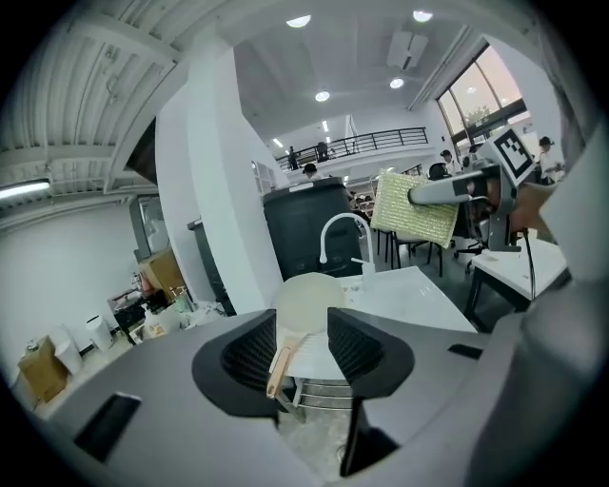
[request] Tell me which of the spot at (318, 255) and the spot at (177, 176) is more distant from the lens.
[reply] spot at (177, 176)
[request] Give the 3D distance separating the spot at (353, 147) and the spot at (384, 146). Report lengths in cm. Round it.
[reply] 135
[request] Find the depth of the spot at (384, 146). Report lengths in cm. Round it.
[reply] 490
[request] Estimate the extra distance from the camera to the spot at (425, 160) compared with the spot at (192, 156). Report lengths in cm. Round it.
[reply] 408
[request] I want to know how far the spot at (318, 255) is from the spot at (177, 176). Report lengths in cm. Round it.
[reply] 150
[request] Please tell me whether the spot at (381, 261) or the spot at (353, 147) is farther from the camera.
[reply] spot at (353, 147)
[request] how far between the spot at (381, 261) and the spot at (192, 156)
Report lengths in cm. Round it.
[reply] 220
